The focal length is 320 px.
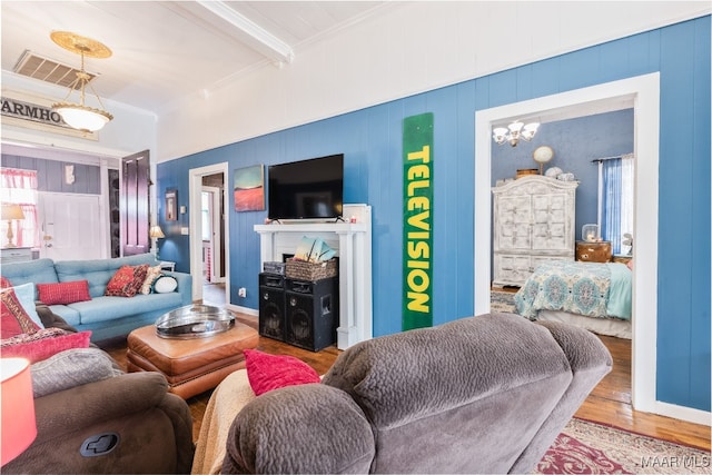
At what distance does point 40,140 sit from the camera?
466 centimetres

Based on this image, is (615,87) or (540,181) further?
(540,181)

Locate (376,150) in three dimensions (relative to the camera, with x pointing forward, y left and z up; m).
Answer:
(3.29, -0.21, 0.89)

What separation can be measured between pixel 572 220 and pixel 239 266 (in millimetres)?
5458

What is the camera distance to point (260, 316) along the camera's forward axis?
3.67 m

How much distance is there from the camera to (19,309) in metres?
2.07

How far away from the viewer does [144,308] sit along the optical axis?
3.34 m

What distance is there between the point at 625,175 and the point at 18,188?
35.8ft

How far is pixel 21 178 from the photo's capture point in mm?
6164

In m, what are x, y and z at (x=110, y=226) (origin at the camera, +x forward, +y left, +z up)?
(7.12, 5.44, 0.25)

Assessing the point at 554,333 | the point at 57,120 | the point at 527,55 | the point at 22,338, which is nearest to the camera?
the point at 554,333

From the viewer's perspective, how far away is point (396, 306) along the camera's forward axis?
3.18 metres

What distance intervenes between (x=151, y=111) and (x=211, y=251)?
3220 millimetres

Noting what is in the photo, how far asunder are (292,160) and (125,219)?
12.2ft

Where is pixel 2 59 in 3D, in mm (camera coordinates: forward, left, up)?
(4062, 4470, 2252)

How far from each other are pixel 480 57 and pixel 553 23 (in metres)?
0.52

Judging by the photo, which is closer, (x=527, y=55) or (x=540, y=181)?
(x=527, y=55)

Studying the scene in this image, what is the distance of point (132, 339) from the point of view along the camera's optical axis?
90.0 inches

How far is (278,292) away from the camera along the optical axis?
346 cm

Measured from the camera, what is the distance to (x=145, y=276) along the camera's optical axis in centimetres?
362

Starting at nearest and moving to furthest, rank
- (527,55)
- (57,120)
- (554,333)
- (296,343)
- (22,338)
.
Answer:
(554,333) → (22,338) → (527,55) → (296,343) → (57,120)

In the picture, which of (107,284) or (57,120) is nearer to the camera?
(107,284)

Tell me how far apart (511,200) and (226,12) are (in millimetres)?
5186
